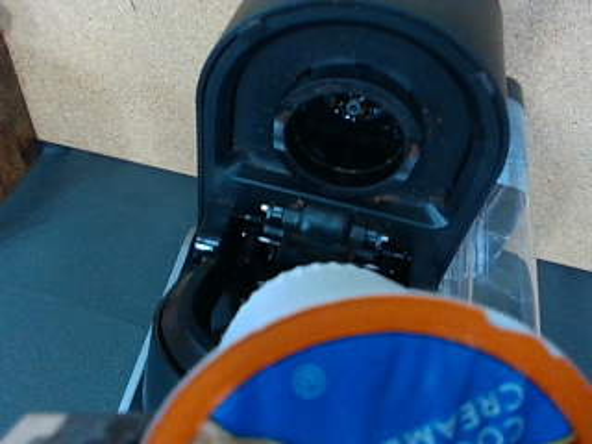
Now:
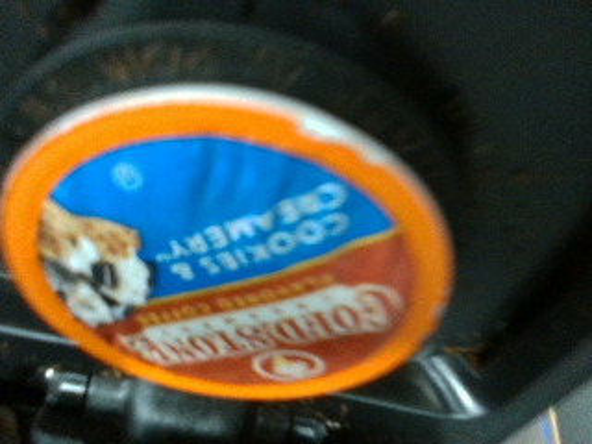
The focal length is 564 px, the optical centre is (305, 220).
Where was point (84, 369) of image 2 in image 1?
[282, 204]
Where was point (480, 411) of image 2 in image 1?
[445, 224]
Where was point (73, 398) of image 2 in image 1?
[276, 219]
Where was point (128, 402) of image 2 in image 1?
[300, 220]
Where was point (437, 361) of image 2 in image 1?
[428, 204]
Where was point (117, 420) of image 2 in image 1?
[295, 226]
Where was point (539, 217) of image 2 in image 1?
[453, 134]
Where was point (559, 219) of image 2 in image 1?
[460, 134]
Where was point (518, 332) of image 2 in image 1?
[456, 185]
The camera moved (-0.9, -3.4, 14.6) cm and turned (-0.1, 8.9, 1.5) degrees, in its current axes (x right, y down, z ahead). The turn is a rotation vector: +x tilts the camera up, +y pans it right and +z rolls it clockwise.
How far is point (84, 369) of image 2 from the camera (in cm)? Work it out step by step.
In image 1: (282, 204)
Lens distortion: small
Without the rotation = (282, 204) rotated by (0.1, -8.9, -1.5) degrees = (193, 204)
Disparity in y = 204 - 369 = -165 px
Pixels from centre = 204 - 220 = -16 px
Depth = (focal length · move down - pixels from centre · move ahead) / disparity = (564 · (-3.4) - (-16) · 14.6) / (-165) = (-1917.6 - (-233.6)) / (-165) = -1684 / (-165) = 10.2 cm
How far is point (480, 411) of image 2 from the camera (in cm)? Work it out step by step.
In image 1: (445, 224)
Lens distortion: small
Without the rotation = (445, 224) rotated by (0.1, -8.9, -1.5) degrees = (355, 220)
Disparity in y = 220 - 411 = -191 px
Pixels from centre = 220 - 220 = 0 px
Depth = (focal length · move down - pixels from centre · move ahead) / disparity = (564 · (-3.4) - 0 · 14.6) / (-191) = (-1917.6 - 0) / (-191) = -1917.6 / (-191) = 10.0 cm
